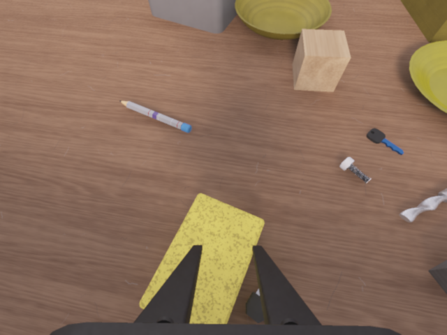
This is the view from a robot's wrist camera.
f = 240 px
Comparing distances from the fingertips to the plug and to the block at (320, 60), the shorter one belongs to the plug.
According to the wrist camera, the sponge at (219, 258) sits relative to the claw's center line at 3.8 cm down.
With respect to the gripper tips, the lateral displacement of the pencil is 8.8 cm to the left.
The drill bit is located 22.6 cm from the end effector's fingertips.
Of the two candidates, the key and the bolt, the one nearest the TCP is the bolt.
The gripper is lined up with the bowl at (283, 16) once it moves 9.6 cm to the right and 24.4 cm up.
